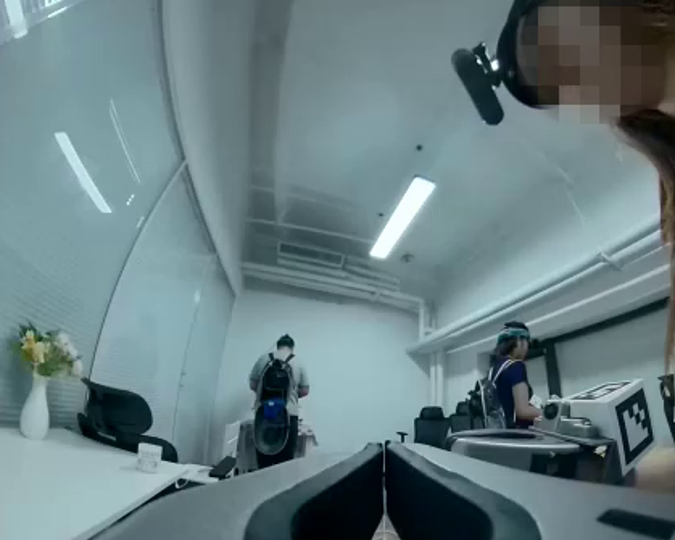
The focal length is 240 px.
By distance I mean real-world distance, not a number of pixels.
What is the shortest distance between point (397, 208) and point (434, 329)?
6.860ft

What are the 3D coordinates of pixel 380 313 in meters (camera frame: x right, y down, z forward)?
(0.705, 0.700, 3.872)

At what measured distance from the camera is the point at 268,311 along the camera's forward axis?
348.5 centimetres

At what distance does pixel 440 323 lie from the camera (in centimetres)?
346.2

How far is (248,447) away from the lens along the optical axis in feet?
7.132

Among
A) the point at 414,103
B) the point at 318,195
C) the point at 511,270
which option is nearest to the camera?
the point at 414,103

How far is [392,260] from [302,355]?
1.934m

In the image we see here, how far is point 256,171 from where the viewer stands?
116.41 inches

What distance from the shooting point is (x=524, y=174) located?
7.228ft

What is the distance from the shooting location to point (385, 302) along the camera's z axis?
3.751 m

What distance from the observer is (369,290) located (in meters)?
3.617

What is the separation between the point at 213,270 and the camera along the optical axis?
2478 mm

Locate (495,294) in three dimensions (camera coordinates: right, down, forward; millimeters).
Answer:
(1888, 228, 2557)

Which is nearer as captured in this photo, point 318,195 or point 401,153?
point 401,153

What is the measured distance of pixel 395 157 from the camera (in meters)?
2.503

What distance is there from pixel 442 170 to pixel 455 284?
172.7 centimetres

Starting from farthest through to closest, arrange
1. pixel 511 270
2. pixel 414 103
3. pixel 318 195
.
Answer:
pixel 318 195, pixel 511 270, pixel 414 103

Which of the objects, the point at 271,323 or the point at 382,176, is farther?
the point at 271,323

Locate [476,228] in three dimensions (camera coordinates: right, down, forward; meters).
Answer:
(1.806, -0.622, 2.965)

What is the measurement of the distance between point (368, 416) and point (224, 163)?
3442 mm

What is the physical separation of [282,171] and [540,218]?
115.14 inches

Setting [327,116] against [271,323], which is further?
[271,323]

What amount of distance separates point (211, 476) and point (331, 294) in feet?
10.082
